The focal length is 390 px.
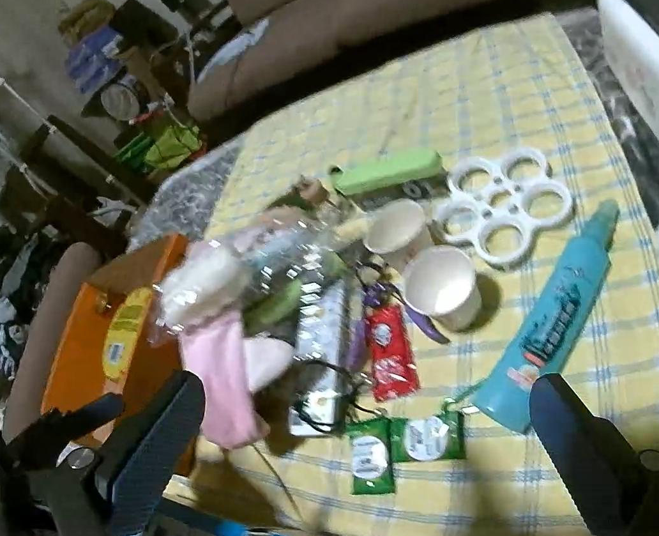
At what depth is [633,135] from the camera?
24.2 cm

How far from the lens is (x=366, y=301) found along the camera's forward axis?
318 mm

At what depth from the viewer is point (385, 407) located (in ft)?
0.89

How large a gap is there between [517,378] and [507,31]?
449mm

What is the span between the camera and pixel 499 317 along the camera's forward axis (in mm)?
255

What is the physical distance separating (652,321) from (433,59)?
432 mm

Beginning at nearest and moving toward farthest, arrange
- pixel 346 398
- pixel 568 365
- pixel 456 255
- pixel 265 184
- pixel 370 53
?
pixel 568 365 → pixel 456 255 → pixel 346 398 → pixel 265 184 → pixel 370 53

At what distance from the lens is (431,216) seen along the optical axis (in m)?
0.34

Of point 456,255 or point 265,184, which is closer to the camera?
point 456,255

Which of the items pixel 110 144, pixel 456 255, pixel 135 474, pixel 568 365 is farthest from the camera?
pixel 110 144

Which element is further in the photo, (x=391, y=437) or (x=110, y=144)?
(x=110, y=144)

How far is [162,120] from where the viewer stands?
4.806 ft

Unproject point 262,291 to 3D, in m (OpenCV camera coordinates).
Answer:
(-0.053, 0.019, 0.313)

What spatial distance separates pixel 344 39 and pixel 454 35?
11.49 inches

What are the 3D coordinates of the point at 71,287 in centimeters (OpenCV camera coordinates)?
(-80.7, 6.1, 104.0)

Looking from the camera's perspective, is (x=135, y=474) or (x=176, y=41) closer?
(x=135, y=474)

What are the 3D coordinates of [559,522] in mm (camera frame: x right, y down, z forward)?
(126, 146, 160)

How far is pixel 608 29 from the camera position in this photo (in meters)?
0.24

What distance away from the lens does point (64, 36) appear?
1.51 meters

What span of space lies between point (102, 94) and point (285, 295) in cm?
196.3

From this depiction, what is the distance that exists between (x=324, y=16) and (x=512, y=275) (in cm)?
101.3

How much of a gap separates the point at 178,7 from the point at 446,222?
1.89 metres

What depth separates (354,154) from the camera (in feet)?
1.48
